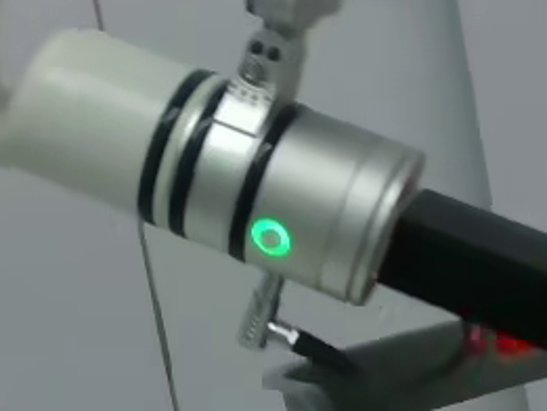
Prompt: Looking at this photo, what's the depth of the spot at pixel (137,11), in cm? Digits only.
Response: 84.3

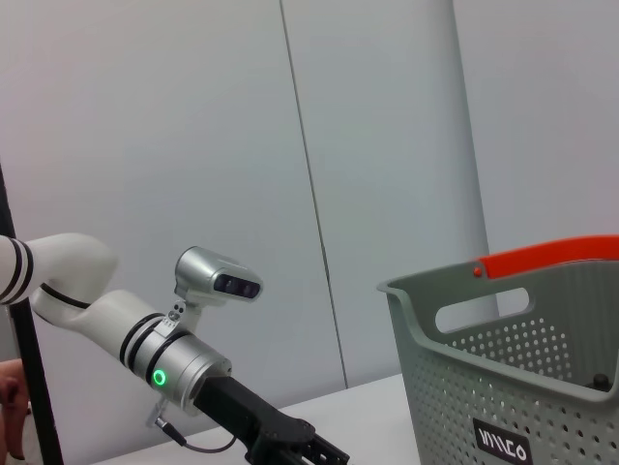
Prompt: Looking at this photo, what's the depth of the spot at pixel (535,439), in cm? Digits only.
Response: 35.2

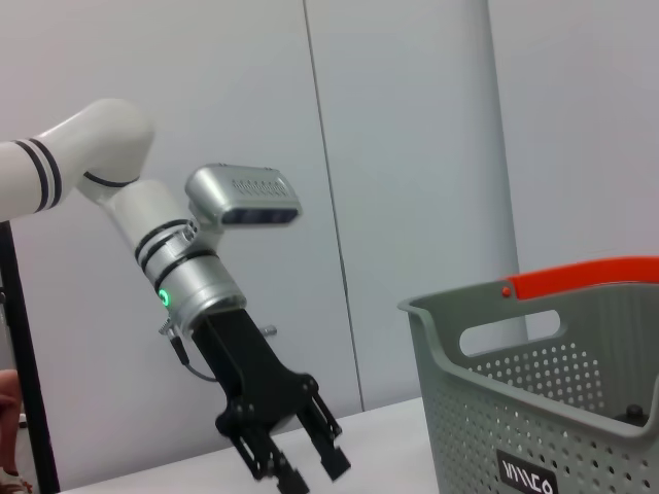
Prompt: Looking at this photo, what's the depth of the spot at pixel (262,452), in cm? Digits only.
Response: 43.1

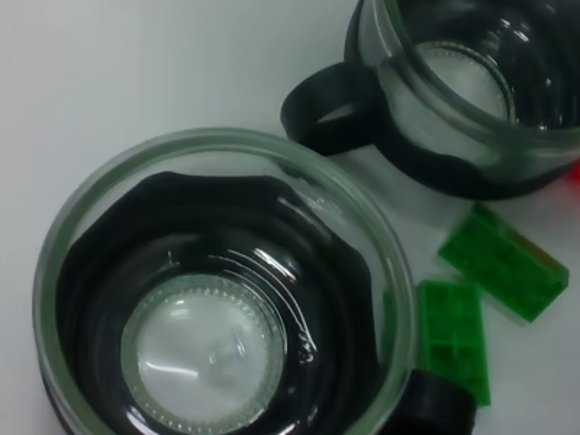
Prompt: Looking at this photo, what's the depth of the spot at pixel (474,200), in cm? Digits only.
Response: 24.3

